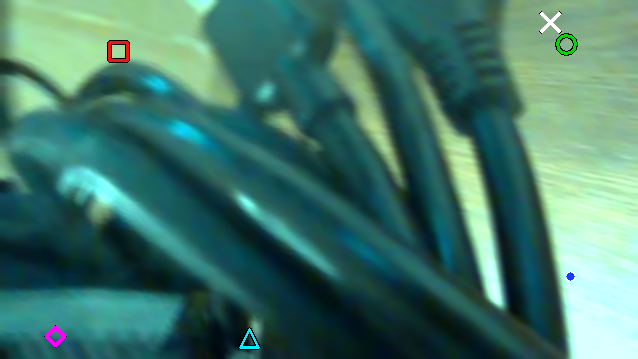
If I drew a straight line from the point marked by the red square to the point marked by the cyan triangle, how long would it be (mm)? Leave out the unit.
764
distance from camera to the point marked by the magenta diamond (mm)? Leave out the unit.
126
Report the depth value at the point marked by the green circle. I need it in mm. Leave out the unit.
299
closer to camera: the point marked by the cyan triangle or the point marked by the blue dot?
point marked by the cyan triangle
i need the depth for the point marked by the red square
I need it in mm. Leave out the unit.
770
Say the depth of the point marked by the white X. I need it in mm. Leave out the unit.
310
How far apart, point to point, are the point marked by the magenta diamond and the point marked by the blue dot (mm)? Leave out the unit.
228
